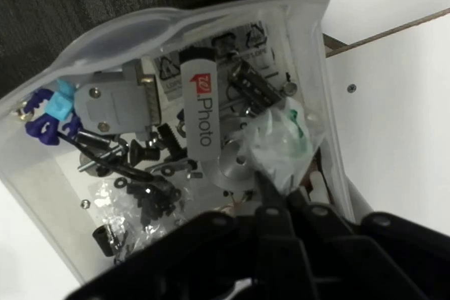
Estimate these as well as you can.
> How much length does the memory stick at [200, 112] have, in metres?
0.053 metres
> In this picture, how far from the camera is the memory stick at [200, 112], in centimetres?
17.4 centimetres
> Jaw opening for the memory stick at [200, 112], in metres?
0.016 metres
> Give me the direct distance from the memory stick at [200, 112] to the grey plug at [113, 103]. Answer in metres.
0.042 metres
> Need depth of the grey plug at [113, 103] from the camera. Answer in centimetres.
17.5 centimetres
